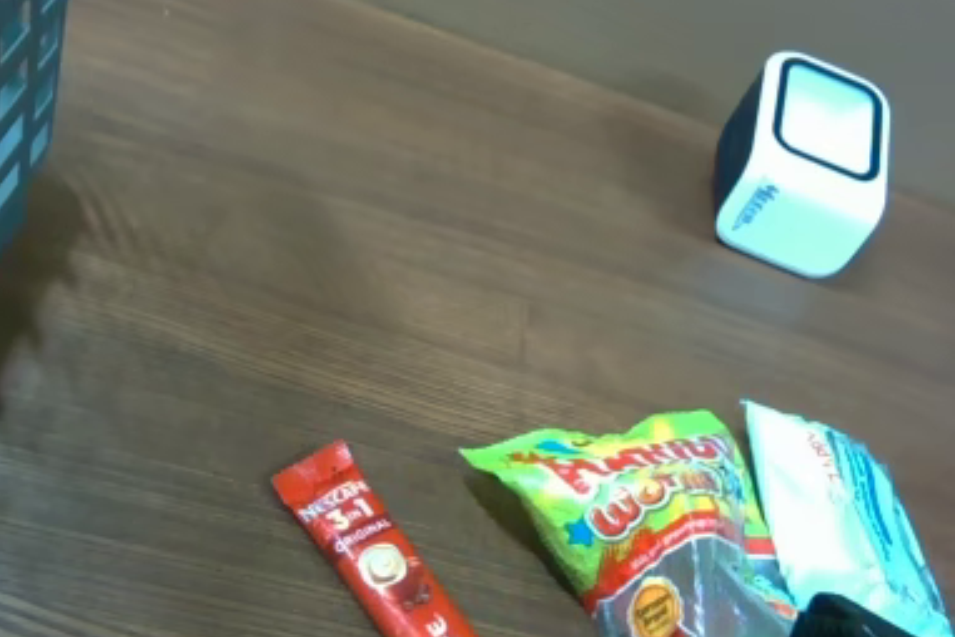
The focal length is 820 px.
What's the camera depth reading for the small white barcode scanner? Answer in a sentence. From where the picture was taken, the small white barcode scanner is about 496 millimeters away.
How much is the width of the small white barcode scanner? Answer in a sentence. Edge to edge, the small white barcode scanner spans 109 millimeters.
I'd like to know the distance between the pale blue packet at [850, 552] and the small white barcode scanner at [805, 141]. Answer in a sentence. The straight-line distance between the pale blue packet at [850, 552] and the small white barcode scanner at [805, 141] is 275 millimeters.
Give the depth of the pale blue packet relative to the camera. Answer in a sentence. The distance from the camera to the pale blue packet is 335 millimeters.
